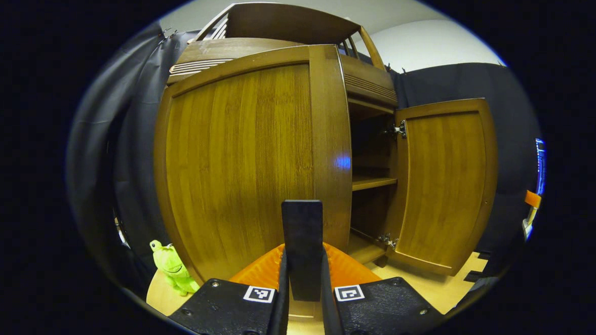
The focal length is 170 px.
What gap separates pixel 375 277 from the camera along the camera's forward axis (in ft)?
0.220

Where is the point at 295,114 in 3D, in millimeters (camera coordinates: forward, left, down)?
(142, 3, -56)

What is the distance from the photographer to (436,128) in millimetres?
258

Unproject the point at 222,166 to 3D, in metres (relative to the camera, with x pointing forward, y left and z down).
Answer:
(0.147, 0.075, -0.001)

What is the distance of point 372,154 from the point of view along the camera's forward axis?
47.0 cm

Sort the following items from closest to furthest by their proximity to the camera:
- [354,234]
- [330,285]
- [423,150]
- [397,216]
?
[330,285], [423,150], [397,216], [354,234]

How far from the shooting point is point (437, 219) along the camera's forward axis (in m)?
0.259

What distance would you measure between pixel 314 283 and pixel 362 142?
0.500 metres

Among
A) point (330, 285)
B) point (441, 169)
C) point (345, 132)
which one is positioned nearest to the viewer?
point (330, 285)

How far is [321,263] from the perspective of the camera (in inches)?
3.80

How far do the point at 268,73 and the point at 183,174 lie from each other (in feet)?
0.514

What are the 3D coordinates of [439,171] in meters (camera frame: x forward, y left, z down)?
(0.263, -0.321, 0.008)

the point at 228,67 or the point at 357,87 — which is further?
the point at 357,87

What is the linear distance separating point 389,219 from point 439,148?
0.277 m

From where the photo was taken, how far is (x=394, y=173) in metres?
0.390

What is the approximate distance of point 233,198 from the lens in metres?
0.145

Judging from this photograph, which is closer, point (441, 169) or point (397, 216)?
point (441, 169)

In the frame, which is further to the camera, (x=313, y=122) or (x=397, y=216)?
(x=397, y=216)

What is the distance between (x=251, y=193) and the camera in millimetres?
144

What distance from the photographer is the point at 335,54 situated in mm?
142

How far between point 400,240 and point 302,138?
45.6 cm

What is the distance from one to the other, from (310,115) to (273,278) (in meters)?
0.149

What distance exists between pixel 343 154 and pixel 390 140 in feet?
1.119
